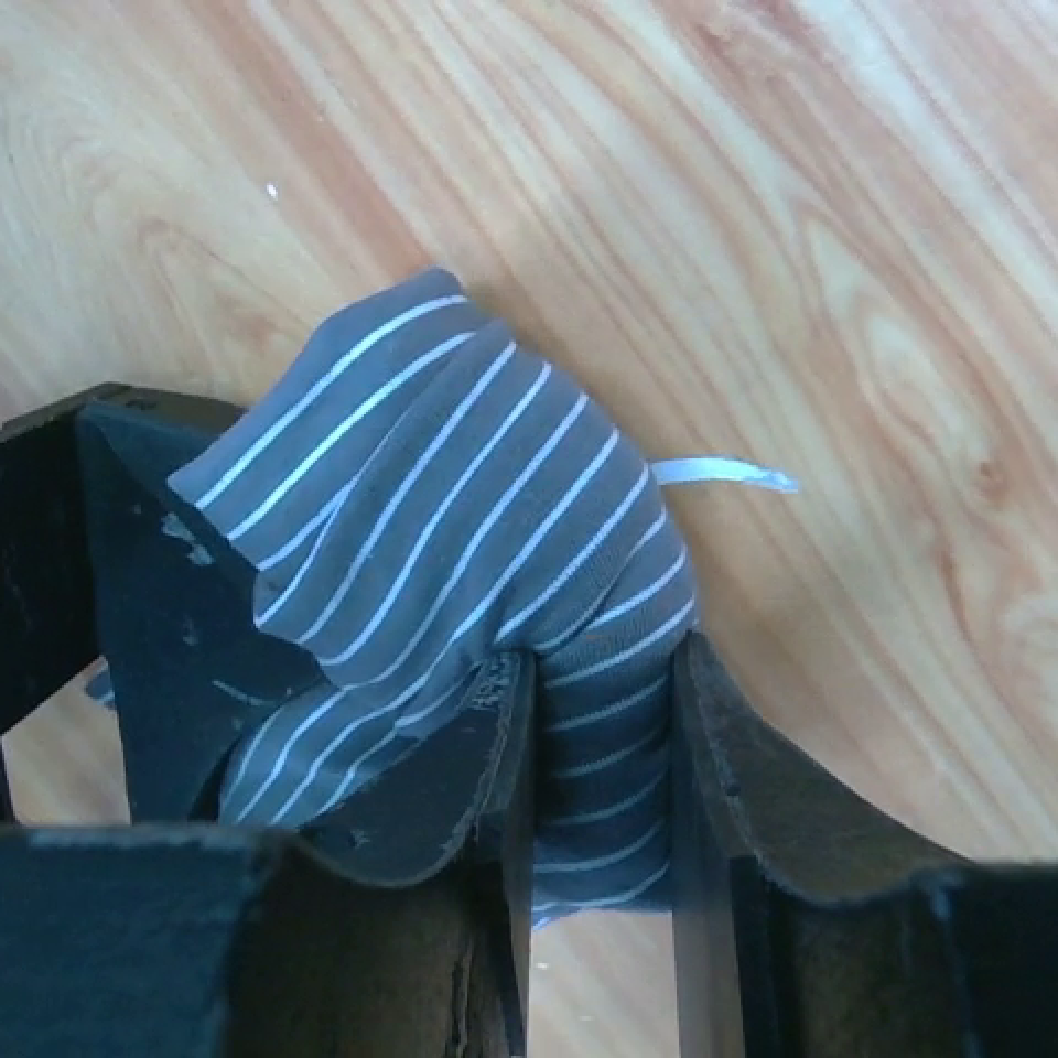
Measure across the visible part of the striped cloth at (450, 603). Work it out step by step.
Real span ≈ 6.3 cm
Opposite edges: (264, 632), (691, 567)
Apparent span = √((691 - 264)² + (632 - 567)²) = 432 px
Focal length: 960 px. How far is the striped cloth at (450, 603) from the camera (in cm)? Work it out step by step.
Distance = focal length · real span / apparent span = 960 · 6.3 / 432 = 14.0 cm
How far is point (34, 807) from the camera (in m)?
0.265
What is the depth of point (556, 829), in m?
0.132
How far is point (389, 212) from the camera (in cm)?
15.4
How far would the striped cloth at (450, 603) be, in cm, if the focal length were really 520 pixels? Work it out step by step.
Distance = focal length · real span / apparent span = 520 · 6.3 / 432 = 7.6 cm
